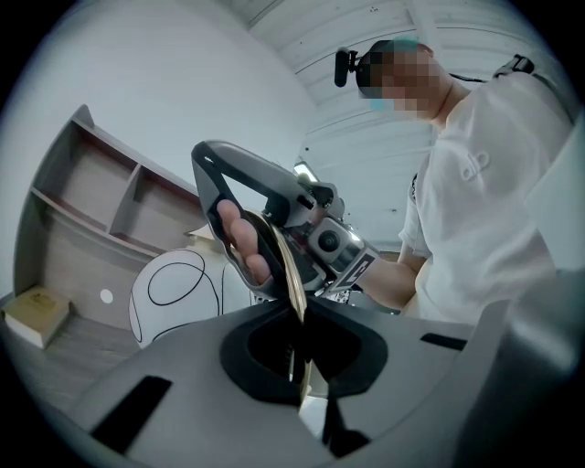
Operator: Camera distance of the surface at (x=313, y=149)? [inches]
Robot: 70.8 in
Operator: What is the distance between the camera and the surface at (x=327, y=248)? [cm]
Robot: 11.9 cm
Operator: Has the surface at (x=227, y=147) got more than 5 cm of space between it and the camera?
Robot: yes
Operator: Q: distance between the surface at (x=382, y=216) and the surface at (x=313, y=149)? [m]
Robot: 2.050 m
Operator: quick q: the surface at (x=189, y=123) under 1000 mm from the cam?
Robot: yes
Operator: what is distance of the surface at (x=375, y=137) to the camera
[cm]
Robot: 138.7 cm
